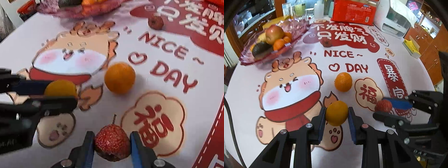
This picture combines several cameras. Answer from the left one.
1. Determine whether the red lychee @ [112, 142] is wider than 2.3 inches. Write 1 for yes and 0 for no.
0
